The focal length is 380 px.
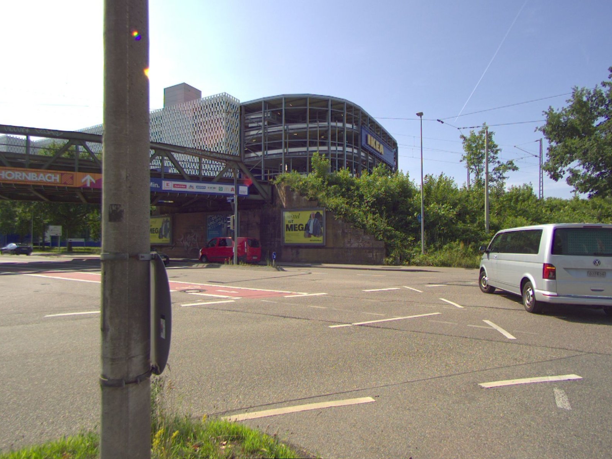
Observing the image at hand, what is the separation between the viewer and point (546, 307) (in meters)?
9.04

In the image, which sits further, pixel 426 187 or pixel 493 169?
pixel 493 169

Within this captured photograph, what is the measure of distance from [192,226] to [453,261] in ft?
75.4

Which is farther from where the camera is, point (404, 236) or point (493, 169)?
point (493, 169)

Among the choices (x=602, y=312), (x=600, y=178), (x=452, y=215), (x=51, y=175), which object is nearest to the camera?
(x=602, y=312)

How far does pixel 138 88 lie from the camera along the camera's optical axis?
1783 mm

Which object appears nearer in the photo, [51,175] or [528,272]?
[528,272]

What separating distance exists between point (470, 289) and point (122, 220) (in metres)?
12.5

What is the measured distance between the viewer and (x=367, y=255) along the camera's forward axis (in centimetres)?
2744

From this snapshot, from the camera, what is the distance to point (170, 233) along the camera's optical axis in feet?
119

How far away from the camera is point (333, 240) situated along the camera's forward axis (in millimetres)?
28701

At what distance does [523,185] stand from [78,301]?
48984mm

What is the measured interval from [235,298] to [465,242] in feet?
72.6

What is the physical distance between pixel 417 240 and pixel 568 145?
2518 centimetres

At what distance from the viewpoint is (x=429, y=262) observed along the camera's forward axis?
25.8 m

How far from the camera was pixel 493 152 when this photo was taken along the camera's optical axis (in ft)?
114

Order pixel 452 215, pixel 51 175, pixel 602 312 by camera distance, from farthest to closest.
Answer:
pixel 452 215
pixel 51 175
pixel 602 312

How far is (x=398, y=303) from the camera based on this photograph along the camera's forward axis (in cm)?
948

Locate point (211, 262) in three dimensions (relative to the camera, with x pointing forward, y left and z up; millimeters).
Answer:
(23266, 5930, -2011)

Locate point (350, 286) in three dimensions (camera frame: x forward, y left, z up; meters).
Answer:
(12.67, -1.49, -1.83)

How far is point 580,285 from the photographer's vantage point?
7662mm

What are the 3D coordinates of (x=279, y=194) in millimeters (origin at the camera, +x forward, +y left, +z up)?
(31532, 2244, 2803)

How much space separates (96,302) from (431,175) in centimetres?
3475
